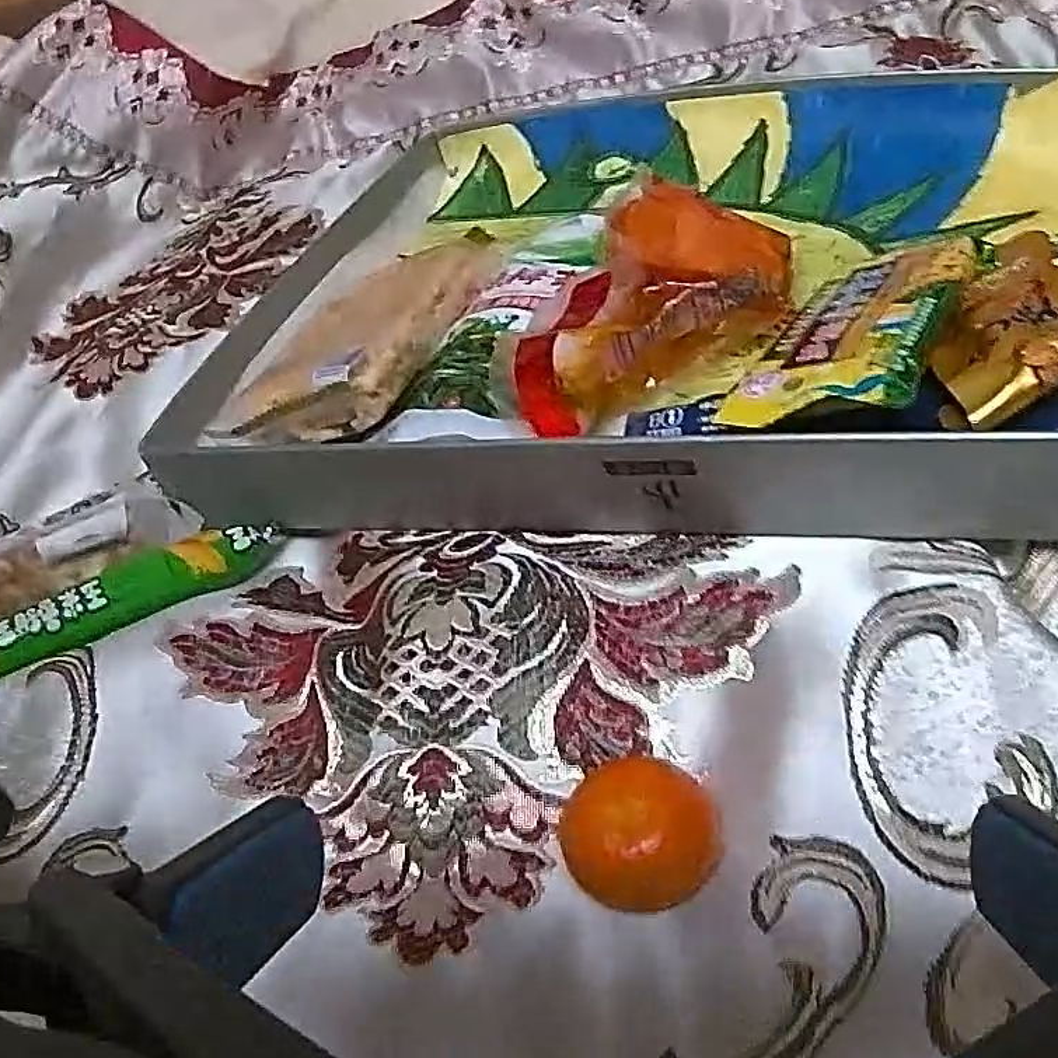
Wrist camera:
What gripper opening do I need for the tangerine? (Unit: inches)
Close to 1.4 in.

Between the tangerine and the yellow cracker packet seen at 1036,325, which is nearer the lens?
I'd say the tangerine.

